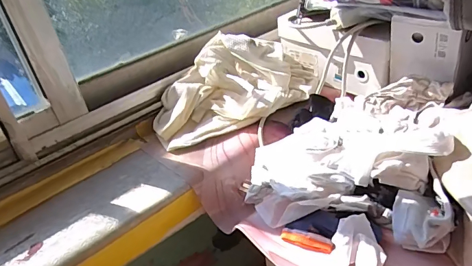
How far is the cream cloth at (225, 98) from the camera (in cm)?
72.9
